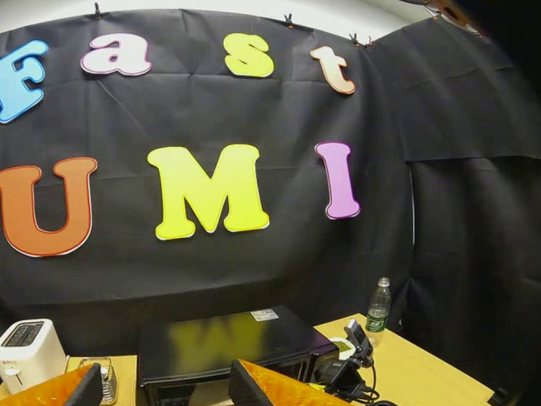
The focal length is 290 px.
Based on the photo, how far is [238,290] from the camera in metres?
0.768

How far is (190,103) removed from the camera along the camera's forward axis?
2.552 ft

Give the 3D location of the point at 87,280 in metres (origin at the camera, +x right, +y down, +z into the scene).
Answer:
(-0.461, 0.221, 0.574)

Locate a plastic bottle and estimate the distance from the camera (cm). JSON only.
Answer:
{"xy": [378, 306], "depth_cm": 64.6}

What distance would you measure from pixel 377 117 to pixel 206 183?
81.2cm

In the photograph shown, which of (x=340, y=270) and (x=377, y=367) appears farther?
(x=340, y=270)

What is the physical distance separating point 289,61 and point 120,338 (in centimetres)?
120.9

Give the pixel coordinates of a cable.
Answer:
[368,396]

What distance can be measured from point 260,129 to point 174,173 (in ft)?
1.062

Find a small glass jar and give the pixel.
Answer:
(107, 379)

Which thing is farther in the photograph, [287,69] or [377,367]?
[287,69]

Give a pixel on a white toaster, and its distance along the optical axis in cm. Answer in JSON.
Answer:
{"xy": [28, 354], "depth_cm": 28.8}

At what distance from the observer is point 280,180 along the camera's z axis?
87.2cm

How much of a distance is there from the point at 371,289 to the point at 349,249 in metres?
0.252

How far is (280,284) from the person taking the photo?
836 mm

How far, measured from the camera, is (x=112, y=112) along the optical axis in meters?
0.668

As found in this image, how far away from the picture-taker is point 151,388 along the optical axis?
10.69 inches

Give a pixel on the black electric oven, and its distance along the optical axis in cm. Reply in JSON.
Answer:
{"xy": [225, 346], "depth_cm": 40.5}

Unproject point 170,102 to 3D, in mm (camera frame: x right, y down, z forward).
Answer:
(-266, -349, 751)

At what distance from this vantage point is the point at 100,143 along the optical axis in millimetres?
647

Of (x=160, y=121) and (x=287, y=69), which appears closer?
(x=160, y=121)

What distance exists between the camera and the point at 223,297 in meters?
0.746
